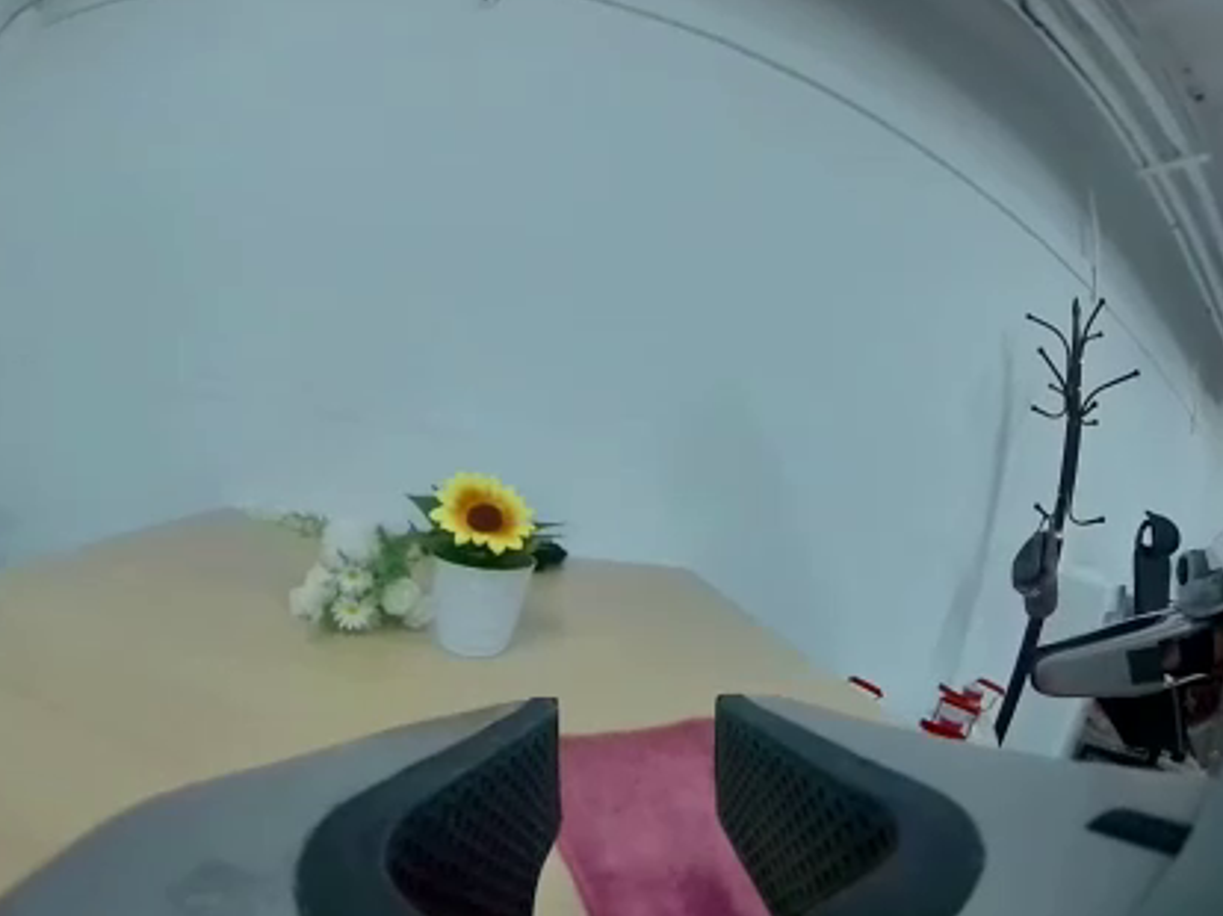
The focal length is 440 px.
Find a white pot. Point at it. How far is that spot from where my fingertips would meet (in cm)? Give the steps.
Where the fingertips would meet: pixel (660, 686), depth: about 11.0 cm
White pot: pixel (480, 604), depth: about 40.2 cm
Ahead = object depth - fingertip depth = 40.2 - 11.0 = 29.2 cm
Right of the fingertips: about -14.9 cm
Down from the fingertips: about 6.3 cm
Distance = sqrt(ahead^2 + right^2 + down^2) = sqrt(29.2^2 + (-14.9)^2 + 6.3^2) = 33.4 cm
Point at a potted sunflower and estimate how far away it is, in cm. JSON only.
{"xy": [485, 533], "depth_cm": 39.5}
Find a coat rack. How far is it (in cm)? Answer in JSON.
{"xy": [1038, 565], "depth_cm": 104.0}
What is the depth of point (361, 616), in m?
0.396
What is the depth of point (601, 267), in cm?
88.8
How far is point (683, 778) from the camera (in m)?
0.287
